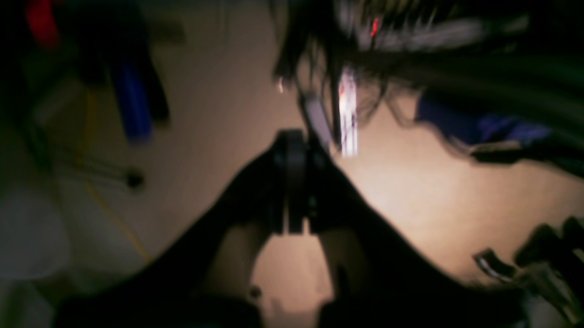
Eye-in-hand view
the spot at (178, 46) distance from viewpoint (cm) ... 24
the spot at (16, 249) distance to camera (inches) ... 10
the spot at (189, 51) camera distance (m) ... 0.24
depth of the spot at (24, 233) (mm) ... 265
